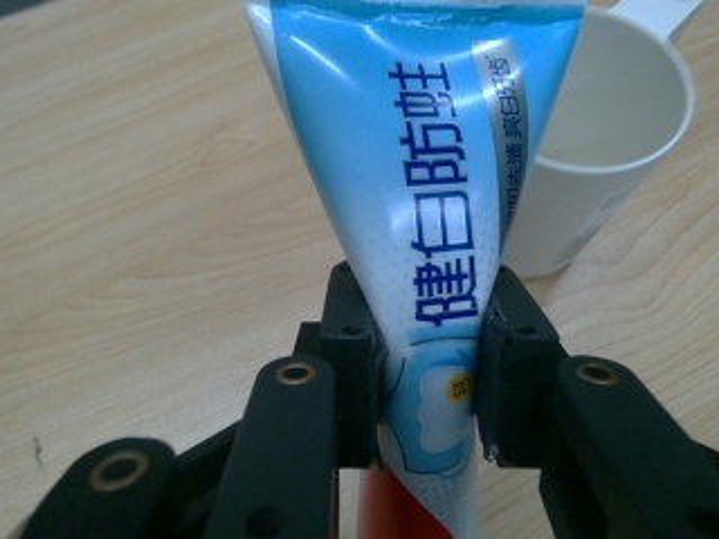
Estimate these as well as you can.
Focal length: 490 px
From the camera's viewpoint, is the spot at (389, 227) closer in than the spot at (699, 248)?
Yes
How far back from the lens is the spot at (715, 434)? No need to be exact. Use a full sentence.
From the look of it, the spot at (715, 434) is 21 centimetres from the camera.
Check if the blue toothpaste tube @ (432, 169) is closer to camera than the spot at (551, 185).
Yes
